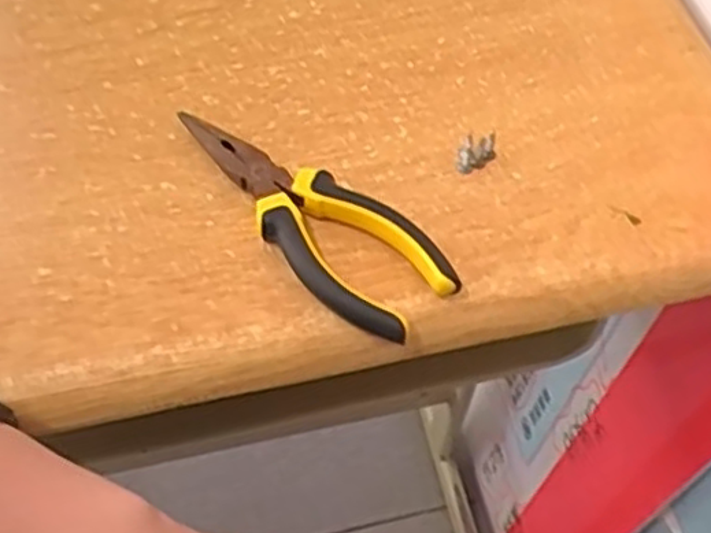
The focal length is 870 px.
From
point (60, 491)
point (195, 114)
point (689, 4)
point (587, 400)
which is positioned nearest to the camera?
point (60, 491)

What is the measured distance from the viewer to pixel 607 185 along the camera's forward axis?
0.429 metres

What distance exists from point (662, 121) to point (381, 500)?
2.652 feet

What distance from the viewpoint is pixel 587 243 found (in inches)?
16.17

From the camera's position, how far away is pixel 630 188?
42.8cm

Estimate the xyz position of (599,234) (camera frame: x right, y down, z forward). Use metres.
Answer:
(0.115, -0.015, 0.413)

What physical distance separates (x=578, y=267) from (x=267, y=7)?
0.228 meters

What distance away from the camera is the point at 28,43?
0.456m

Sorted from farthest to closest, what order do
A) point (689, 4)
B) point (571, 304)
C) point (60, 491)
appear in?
1. point (689, 4)
2. point (571, 304)
3. point (60, 491)

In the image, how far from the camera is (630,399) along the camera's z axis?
2.235 ft

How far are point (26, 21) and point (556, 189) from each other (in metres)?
0.291

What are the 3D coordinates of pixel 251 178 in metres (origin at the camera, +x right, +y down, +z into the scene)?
(-0.049, -0.041, 0.410)

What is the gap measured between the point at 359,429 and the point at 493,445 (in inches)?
8.54

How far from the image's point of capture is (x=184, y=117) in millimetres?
435

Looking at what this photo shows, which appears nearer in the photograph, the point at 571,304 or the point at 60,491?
the point at 60,491

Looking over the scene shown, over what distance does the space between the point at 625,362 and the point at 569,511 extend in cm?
20.9

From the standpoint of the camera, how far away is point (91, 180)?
1.363 ft

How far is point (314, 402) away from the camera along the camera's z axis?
53.5 centimetres

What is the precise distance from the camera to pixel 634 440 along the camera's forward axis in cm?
67.9

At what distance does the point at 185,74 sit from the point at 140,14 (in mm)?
47

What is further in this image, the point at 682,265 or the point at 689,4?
the point at 689,4

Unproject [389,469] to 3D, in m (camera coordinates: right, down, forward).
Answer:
(0.046, 0.273, 1.178)

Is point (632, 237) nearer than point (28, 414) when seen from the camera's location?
No
